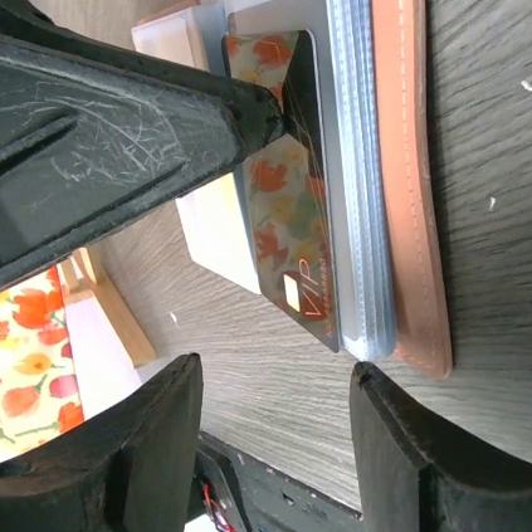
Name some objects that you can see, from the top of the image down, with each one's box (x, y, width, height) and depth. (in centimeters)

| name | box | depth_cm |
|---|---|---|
| brown phone case | [372, 0, 81, 379] | 13.7 |
| clear plastic phone case | [224, 0, 172, 361] | 11.1 |

